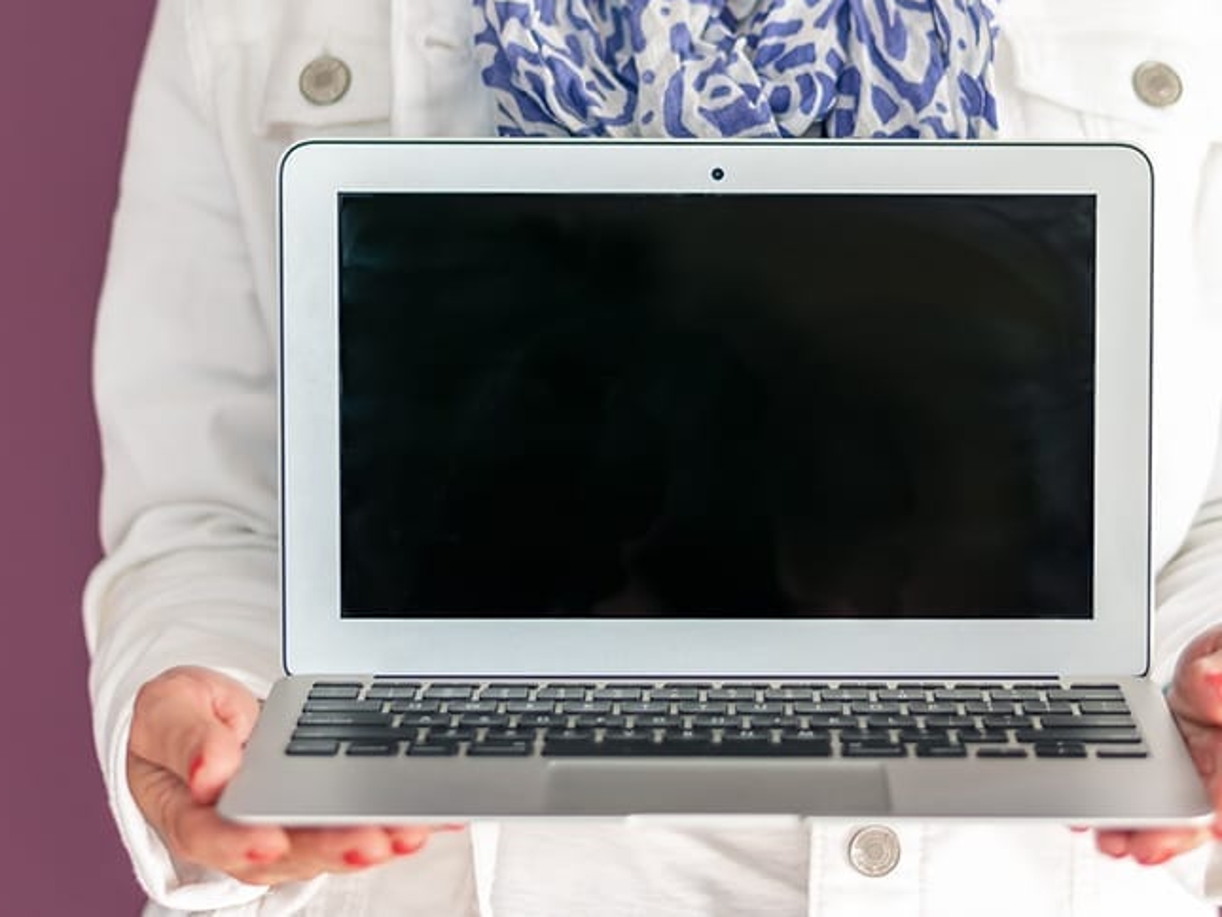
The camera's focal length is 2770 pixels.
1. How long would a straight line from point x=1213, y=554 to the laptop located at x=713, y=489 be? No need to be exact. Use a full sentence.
The 3D distance between point x=1213, y=554 and the laptop located at x=713, y=489 comes to 220 mm.
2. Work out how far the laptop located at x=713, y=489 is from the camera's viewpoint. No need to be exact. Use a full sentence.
Judging by eye, the laptop located at x=713, y=489 is 954 mm from the camera.
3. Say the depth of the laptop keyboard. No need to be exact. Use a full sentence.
Relative to the camera, the laptop keyboard sits at a depth of 923 mm.
